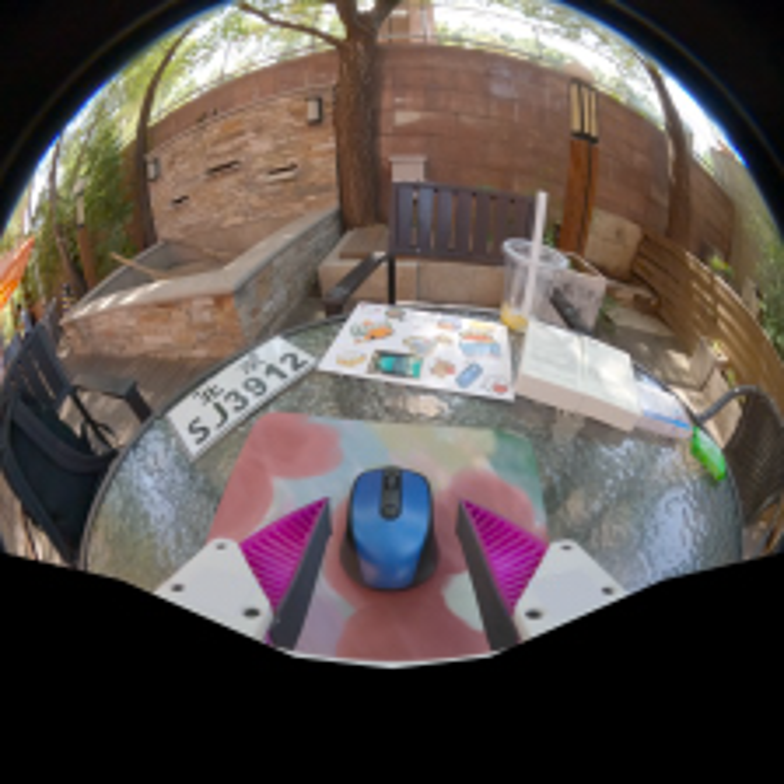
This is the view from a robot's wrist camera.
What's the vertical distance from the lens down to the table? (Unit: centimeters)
21.4 cm.
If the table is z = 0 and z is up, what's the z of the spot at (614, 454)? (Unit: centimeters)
0.0 cm.
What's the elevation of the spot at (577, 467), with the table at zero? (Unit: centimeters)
0.0 cm.
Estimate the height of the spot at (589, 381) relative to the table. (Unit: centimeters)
2.6 cm.
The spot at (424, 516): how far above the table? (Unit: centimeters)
3.4 cm.
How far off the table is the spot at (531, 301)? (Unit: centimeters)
4.8 cm.
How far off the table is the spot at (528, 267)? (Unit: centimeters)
9.4 cm.
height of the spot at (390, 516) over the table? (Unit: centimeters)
3.8 cm.
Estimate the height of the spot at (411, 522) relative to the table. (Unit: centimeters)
3.6 cm.
